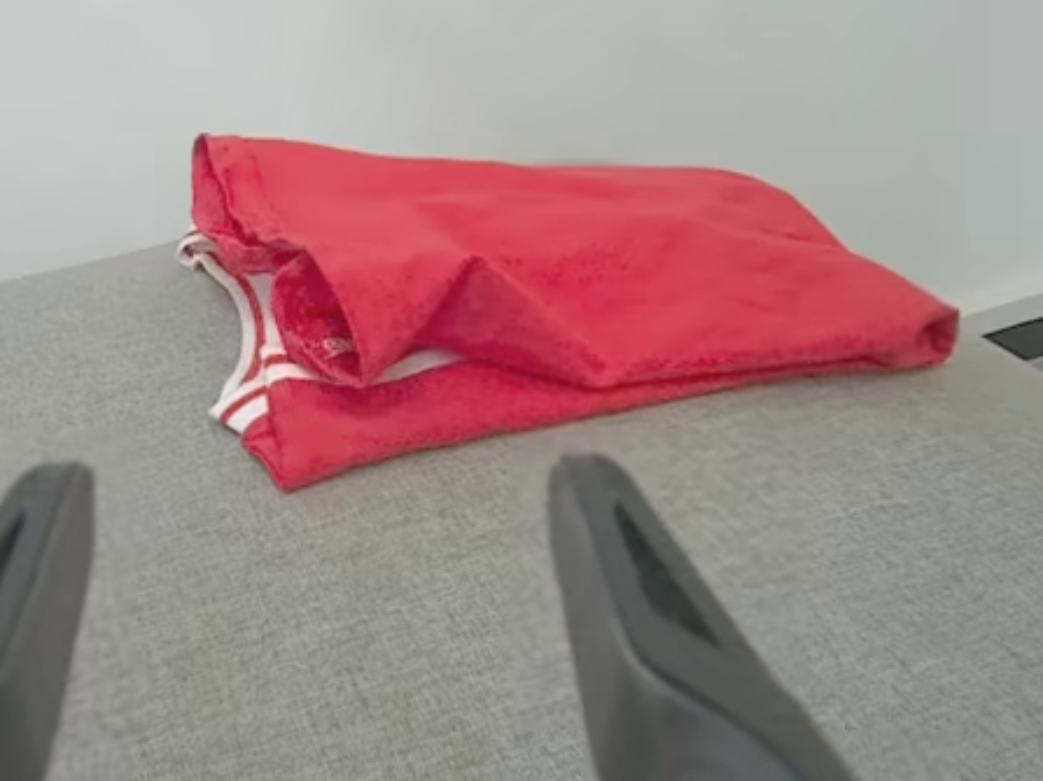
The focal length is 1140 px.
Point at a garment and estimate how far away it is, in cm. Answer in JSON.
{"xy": [479, 297], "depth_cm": 30.6}
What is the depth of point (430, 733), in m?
0.23
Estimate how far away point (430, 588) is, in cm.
26.8
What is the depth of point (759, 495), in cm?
28.7
